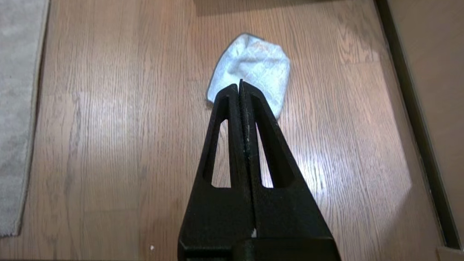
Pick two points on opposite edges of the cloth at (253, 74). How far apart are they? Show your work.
Actual size ≈ 17.6 cm
Edges: (216, 65), (287, 82)
Size in pixels = √((287 − 216)² + (82 − 65)²) = 73 px
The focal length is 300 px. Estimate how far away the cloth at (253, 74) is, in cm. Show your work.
Distance from the camera = focal length × actual size / size in pixels = 300 × 17.6 / 73 = 72.3 cm
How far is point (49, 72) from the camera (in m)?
0.796
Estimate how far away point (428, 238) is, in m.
0.604
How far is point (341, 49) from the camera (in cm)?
74.9
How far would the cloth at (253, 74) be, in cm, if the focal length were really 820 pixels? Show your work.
Distance from the camera = focal length × actual size / size in pixels = 820 × 17.6 / 73 = 197.7 cm
